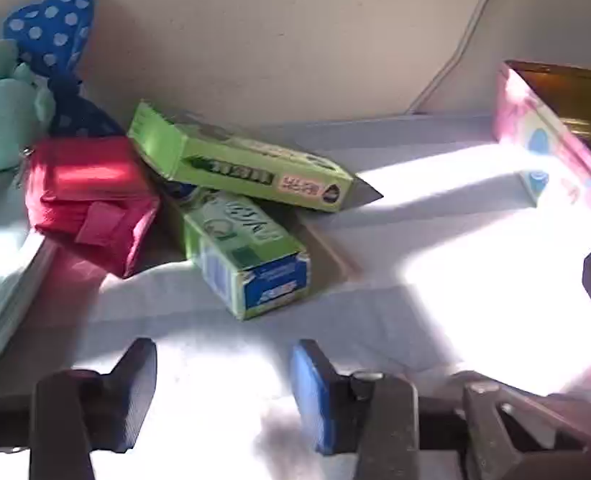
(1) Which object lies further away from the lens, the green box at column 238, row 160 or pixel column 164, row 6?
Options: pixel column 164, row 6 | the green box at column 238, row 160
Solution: pixel column 164, row 6
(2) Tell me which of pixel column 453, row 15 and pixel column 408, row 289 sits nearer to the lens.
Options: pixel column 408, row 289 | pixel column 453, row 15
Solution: pixel column 408, row 289
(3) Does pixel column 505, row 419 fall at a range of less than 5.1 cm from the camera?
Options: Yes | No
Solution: No
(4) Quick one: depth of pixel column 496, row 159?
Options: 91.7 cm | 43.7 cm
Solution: 43.7 cm
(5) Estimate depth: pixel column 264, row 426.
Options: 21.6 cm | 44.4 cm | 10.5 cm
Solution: 21.6 cm
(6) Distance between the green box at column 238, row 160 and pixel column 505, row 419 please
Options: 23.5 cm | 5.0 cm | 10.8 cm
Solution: 23.5 cm
